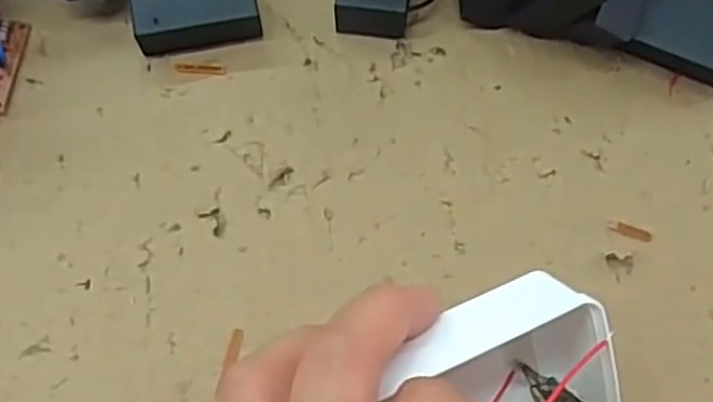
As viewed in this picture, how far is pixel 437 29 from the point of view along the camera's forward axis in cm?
30.9

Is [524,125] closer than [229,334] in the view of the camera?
No

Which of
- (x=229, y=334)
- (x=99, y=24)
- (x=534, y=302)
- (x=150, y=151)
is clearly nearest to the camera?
(x=534, y=302)

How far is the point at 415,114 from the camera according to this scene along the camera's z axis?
0.289m

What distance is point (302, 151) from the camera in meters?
0.282

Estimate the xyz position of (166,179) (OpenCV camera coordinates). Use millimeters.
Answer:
(-69, -8, 275)

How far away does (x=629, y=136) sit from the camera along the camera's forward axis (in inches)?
11.20

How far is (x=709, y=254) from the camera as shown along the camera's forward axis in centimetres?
26.2

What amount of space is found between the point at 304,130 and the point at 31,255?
0.343 feet

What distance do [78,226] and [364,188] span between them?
0.101 meters

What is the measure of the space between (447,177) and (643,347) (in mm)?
89

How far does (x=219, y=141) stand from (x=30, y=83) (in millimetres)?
79

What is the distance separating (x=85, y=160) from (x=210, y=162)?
0.045 m

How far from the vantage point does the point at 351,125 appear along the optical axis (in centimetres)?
28.6

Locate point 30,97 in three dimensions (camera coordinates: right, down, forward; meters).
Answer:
(-0.124, -0.039, 0.291)

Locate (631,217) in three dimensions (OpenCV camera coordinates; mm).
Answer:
(100, 6, 269)

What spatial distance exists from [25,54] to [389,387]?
208 millimetres

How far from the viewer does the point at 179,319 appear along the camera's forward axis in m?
0.252

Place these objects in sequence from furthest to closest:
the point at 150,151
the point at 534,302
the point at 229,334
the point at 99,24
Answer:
1. the point at 99,24
2. the point at 150,151
3. the point at 229,334
4. the point at 534,302

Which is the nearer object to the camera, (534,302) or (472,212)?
(534,302)

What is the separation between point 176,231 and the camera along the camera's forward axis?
0.266 meters

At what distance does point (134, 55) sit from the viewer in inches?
11.90
